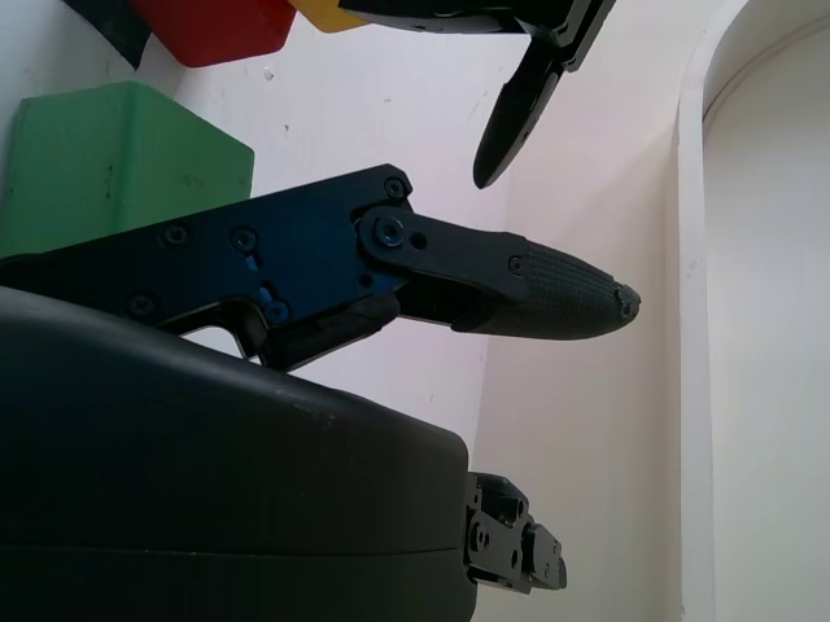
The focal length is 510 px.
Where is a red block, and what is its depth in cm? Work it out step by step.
Pixel: (205, 33)
Edge pixels: (156, 33), (287, 33)
Span in the image = 287 - 156 = 131 px
True span ~ 4.9 cm
Distance = focal length * true span / span in the image = 510 * 4.9 / 131 = 19.1 cm
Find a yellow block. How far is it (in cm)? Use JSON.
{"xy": [332, 20], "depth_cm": 18.8}
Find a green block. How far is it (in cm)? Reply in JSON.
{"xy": [110, 158], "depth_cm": 12.7}
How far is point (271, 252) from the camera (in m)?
0.08
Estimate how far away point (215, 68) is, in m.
0.21
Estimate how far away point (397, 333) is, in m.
0.41
